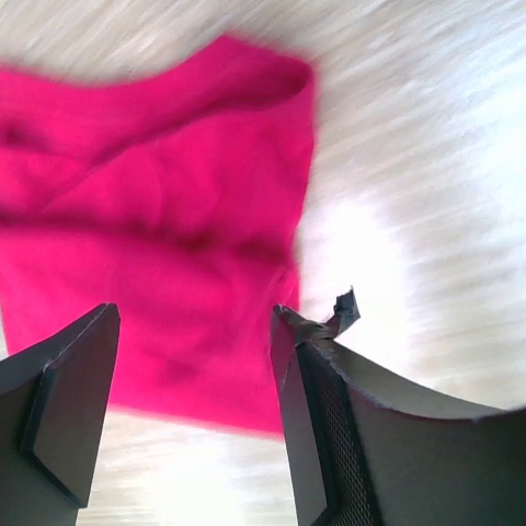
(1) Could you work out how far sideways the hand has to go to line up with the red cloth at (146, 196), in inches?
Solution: Maybe 1.1 in to the left.
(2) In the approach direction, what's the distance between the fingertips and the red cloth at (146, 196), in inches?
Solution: The red cloth at (146, 196) is 4.0 in ahead.
